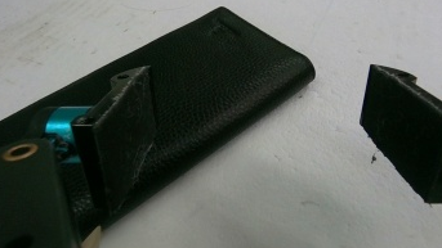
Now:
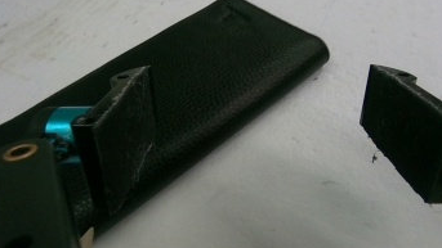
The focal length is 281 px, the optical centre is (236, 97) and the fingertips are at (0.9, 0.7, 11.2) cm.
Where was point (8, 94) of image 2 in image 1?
out of view
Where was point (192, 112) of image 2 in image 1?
[176, 126]
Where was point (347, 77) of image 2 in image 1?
[331, 96]
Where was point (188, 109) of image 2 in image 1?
[172, 123]
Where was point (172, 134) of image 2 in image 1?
[162, 142]
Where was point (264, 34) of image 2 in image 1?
[252, 49]
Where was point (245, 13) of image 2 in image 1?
[235, 27]
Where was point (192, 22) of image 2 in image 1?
[182, 33]
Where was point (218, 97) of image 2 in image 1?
[202, 112]
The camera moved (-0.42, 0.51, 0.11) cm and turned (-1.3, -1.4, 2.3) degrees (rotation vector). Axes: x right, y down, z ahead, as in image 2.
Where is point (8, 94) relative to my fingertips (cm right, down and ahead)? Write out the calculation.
Same point in image 1: out of view, so can't triangulate
Depth ≈ 19.8 cm
Right of the camera ≈ -16.3 cm
Down from the camera ≈ -0.2 cm
From the fingertips = (right, down, depth) − fingertips = (-16.3, -0.2, 19.8) − (0.9, 0.7, 11.2) = (-17.2, -0.9, 8.6) cm
If I closed now, would that point be between the fingertips? no
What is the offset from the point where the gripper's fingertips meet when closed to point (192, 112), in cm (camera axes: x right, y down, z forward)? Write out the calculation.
Same point in image 1: (176, 126)
Lens distortion: small
Corrected for the turn = (176, 126) rotated by (1.3, 1.4, -2.3) degrees = (184, 122)
Disparity in y = 122 − 112 = 10 px
Pixels from centre = 122 − 97 = 25 px
Depth = (focal length × move down − pixels from centre × move ahead) ÷ disparity = (281 × 0.51 − 25 × 0.11) ÷ 10 = (143.31 − 2.75) ÷ 10 = 140.56 ÷ 10 = 14.1 cm
Right of the camera = (x − centre x) × depth ÷ focal length = (192 − 236) × 14.1 ÷ 281 = -2.2 cm
Down from the camera = (y − centre y) × depth ÷ focal length = (112 − 97) × 14.1 ÷ 281 = 0.8 cm
From the fingertips = (right, down, depth) − fingertips = (-2.2, 0.8, 14.1) − (0.9, 0.7, 11.2) = (-3.1, 0.1, 2.9) cm
If I closed now, would that point be between the fingertips? no
